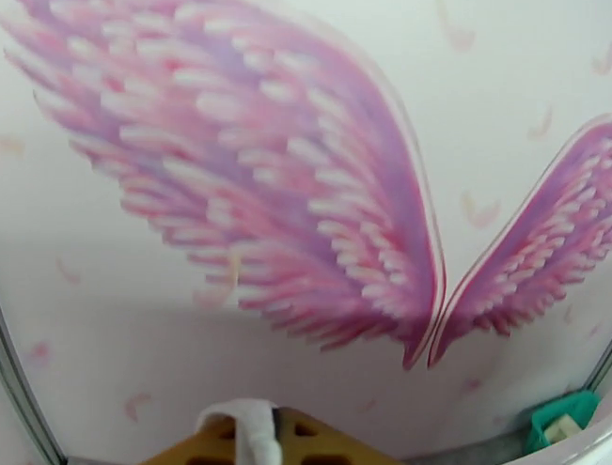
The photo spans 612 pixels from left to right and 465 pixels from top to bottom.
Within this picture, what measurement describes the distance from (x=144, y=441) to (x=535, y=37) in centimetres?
79.2

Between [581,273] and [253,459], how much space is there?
2.217ft

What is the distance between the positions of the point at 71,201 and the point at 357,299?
33.8 cm

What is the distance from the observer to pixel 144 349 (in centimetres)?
44.8

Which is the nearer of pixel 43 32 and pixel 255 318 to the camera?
pixel 43 32

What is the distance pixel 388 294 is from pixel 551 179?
271 mm

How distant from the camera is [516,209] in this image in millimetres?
451

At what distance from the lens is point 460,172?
41.3 cm

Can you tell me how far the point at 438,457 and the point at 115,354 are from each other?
2.099ft

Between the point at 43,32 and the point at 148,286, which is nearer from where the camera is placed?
the point at 43,32

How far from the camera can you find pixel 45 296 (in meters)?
0.39

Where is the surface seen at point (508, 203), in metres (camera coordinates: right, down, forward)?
(0.254, -0.035, 0.444)

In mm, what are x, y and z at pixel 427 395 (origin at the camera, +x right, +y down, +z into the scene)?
(202, 262, 581)

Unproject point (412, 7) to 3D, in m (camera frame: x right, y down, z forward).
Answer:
(0.108, -0.216, 0.324)

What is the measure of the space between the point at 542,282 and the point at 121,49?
62.6cm

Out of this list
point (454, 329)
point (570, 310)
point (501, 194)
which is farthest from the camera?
point (570, 310)

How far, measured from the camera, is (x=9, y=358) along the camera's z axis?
40.5 centimetres

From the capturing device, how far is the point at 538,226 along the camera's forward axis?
0.47m

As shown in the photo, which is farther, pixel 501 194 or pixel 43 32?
pixel 501 194

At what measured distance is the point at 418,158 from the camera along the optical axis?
0.40 m

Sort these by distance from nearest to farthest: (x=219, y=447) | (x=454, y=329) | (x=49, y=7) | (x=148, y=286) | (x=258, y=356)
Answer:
(x=219, y=447)
(x=49, y=7)
(x=148, y=286)
(x=258, y=356)
(x=454, y=329)

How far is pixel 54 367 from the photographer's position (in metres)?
0.44

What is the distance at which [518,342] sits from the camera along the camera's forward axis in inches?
22.58
